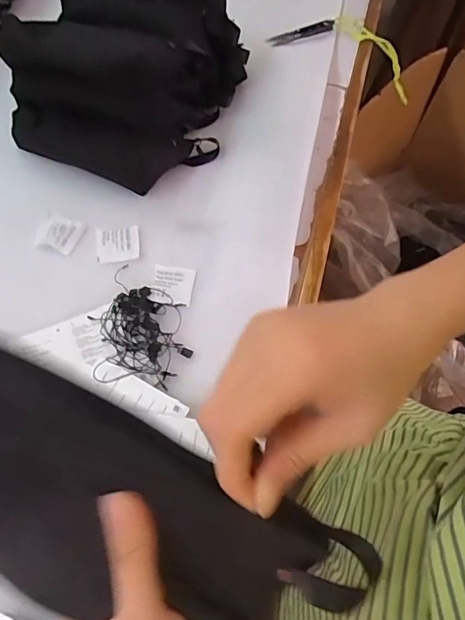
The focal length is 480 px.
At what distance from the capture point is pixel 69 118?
0.497 metres

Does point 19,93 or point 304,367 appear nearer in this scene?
point 304,367

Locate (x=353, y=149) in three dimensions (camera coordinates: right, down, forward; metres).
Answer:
(0.297, -0.394, 1.181)

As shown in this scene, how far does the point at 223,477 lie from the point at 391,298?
0.132 metres

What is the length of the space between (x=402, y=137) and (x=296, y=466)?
1130 millimetres

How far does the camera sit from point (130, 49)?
475mm

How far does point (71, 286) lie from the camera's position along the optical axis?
0.452 metres

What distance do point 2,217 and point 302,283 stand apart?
1.013 feet

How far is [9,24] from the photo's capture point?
461mm

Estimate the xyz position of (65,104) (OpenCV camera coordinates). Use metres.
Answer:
(-0.169, -0.207, 0.488)

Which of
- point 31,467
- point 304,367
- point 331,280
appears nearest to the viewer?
point 304,367

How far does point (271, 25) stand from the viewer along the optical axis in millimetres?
775

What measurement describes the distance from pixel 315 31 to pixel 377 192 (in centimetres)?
25.1

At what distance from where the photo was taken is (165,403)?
386mm

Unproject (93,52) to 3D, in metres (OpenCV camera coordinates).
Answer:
(-0.134, -0.248, 0.468)

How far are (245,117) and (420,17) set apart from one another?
872 mm

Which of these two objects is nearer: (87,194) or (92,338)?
(92,338)

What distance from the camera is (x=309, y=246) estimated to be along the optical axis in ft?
1.617

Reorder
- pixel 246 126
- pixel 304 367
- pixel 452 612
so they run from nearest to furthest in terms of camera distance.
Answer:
pixel 304 367
pixel 452 612
pixel 246 126

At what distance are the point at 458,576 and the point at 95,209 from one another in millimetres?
426

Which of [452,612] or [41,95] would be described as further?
[41,95]

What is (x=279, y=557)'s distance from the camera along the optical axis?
21.1cm

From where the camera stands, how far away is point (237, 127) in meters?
0.549
